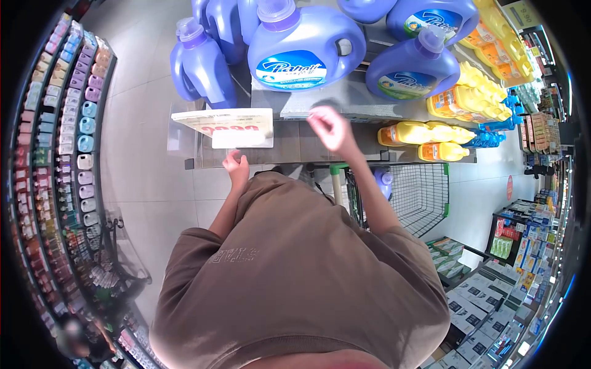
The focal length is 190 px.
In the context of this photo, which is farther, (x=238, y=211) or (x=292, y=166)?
(x=292, y=166)

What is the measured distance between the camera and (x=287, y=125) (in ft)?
2.116

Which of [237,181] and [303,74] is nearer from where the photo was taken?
[303,74]

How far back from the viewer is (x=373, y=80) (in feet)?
1.342

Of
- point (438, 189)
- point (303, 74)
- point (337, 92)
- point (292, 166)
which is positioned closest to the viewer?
point (303, 74)

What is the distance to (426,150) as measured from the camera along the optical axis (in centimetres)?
65.2

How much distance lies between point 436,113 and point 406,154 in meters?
0.270

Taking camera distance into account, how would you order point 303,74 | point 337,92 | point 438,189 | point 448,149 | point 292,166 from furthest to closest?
point 292,166 → point 438,189 → point 448,149 → point 337,92 → point 303,74

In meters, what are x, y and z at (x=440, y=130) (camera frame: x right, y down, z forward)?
(0.497, -0.181, 0.501)

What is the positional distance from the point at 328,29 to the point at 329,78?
166mm

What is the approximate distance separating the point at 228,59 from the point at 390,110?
0.494 metres

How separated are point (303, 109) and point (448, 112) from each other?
0.477m

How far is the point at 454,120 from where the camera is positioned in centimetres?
54.4

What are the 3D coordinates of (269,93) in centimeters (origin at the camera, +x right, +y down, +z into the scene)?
(-7.2, -22.7, 44.3)

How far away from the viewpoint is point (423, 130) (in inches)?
19.28

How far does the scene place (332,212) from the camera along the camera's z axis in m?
0.413

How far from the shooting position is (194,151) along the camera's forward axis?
60.3cm

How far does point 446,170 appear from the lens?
2.854 ft

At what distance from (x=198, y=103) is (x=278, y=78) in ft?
1.363

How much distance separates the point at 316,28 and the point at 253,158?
19.23 inches

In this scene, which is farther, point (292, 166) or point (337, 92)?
point (292, 166)

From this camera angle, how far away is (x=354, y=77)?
18.28 inches

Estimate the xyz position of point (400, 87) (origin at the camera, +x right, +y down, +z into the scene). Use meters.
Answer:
(0.255, -0.236, 0.376)
